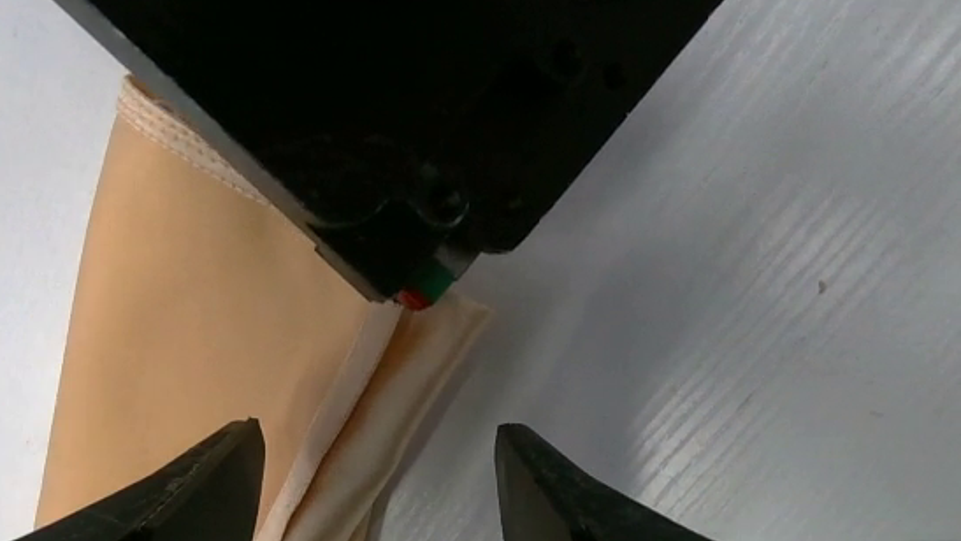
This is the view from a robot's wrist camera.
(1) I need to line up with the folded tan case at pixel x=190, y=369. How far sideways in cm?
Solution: 4.8 cm to the left to line up with the folded tan case at pixel x=190, y=369.
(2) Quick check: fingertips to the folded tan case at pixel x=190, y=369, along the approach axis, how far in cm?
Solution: 2.5 cm forward.
